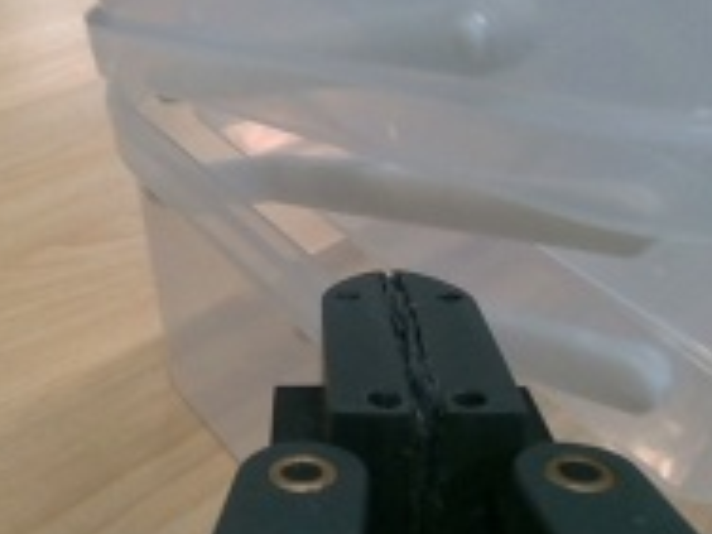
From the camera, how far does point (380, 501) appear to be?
80 mm

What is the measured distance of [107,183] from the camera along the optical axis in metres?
0.338

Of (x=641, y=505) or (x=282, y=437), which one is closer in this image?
(x=641, y=505)

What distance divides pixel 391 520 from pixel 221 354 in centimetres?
15.4

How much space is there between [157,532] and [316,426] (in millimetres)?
154

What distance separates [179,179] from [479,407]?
0.395ft

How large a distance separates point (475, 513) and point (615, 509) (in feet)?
0.054

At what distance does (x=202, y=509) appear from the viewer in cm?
23.0

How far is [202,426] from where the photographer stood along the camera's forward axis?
252 millimetres

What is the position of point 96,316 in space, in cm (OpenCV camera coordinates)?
(-9.1, 1.7, 28.2)

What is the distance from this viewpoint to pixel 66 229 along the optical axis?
12.38 inches

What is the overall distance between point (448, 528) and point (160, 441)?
182mm

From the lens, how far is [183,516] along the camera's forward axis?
228 mm

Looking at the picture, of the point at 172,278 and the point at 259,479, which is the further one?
the point at 172,278

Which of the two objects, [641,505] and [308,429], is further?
[308,429]

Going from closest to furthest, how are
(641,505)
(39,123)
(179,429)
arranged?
(641,505) < (179,429) < (39,123)

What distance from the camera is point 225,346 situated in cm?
22.6

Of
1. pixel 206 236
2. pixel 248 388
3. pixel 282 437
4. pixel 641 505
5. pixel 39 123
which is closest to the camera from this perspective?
pixel 641 505

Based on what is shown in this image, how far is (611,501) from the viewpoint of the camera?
0.225ft

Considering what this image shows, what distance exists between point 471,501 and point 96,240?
0.847ft

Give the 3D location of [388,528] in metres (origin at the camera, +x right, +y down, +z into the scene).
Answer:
(0.003, 0.026, 0.080)

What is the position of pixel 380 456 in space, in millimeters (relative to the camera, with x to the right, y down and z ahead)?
(2, 18, 79)

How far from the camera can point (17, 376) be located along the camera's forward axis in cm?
26.0
